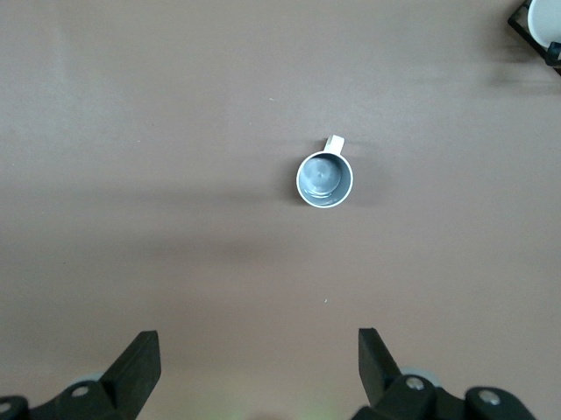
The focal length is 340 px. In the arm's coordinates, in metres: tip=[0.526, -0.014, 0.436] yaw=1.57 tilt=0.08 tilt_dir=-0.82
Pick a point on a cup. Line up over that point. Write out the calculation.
Cup: at (324, 179)
Going straight down, the gripper lands at: (289, 201)
Error right in the image ≈ 0.061 m
Error up in the image ≈ 0.040 m
Image right, in the arm's axes = (cos(yaw), sin(yaw)) = (cos(1.57), sin(1.57)) = (0.001, 1.000)
Image up, in the arm's axes = (-sin(yaw), cos(yaw)) = (-1.000, 0.001)
Move = error right × image right + error up × image up = 0.061 × (0.001, 1.000) + 0.040 × (-1.000, 0.001) = (-0.040, 0.061) m
New position = tip + move = (0.526, -0.014) + (-0.040, 0.061) = (0.486, 0.047) m
Length of the move = √((-0.040)² + 0.061²) = 0.073 m
Lined up to begin with (within 0.02 m)? 0.073 ≥ 0.02, so no
